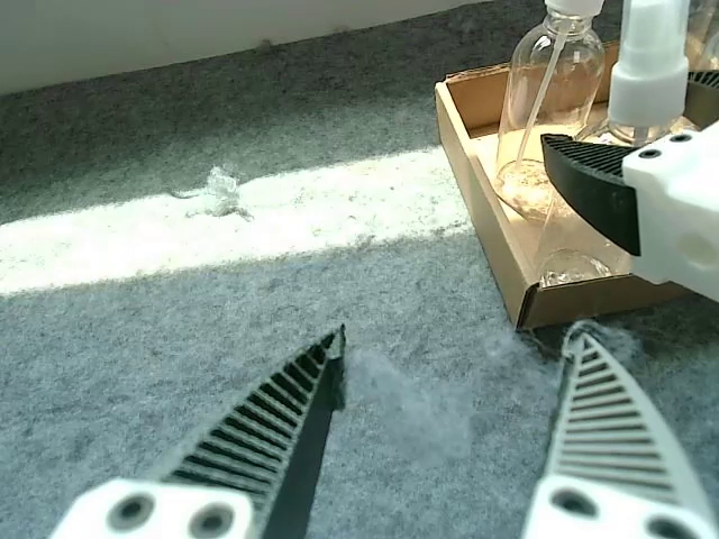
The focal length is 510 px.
**Question:** Depth to pixel (14, 51), please. Measure in millimeters. Number only.
**Answer:** 393

**Question:** Distance from camera to pixel (439, 510): does it exceed 510 millimeters?
**Answer:** no

**Question:** What's the depth to pixel (349, 103), in millimeters? Number only.
**Answer:** 362

**Question:** Distance of pixel (424, 386) from the lens, in millimeters? Number only.
**Answer:** 238

**Question:** Say the depth of pixel (535, 82). Measure in millimeters. Number only.
**Answer:** 233

